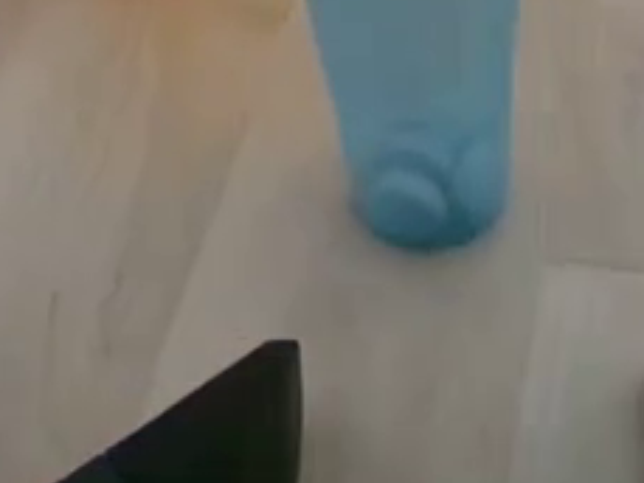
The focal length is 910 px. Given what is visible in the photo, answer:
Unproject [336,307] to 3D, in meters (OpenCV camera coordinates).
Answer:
(0.002, 0.009, 0.120)

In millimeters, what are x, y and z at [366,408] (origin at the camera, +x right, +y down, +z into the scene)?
(6, 20, 112)

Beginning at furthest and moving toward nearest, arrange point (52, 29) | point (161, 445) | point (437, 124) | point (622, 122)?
point (52, 29) → point (622, 122) → point (437, 124) → point (161, 445)

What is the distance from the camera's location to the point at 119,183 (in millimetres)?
138

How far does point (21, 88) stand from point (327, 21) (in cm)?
8.0

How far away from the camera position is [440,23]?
0.086 meters

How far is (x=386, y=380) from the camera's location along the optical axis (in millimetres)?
114

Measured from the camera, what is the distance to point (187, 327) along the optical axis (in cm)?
12.3

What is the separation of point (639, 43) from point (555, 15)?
0.014 m

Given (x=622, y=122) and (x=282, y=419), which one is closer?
(x=282, y=419)

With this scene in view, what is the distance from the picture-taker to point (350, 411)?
11.2 cm

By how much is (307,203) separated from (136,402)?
3.6 cm

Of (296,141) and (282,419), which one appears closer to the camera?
(282,419)

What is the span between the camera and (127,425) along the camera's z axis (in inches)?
4.59

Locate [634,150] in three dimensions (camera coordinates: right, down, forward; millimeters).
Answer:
(44, -13, 126)

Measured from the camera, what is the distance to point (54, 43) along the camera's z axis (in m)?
0.157

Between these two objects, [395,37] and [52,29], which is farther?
[52,29]

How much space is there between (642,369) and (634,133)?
0.121ft

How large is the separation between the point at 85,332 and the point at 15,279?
0.015 m

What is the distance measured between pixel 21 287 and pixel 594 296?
7.9 cm

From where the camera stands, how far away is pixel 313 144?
0.136 metres

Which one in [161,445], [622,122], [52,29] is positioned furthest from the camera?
[52,29]

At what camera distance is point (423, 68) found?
0.299ft
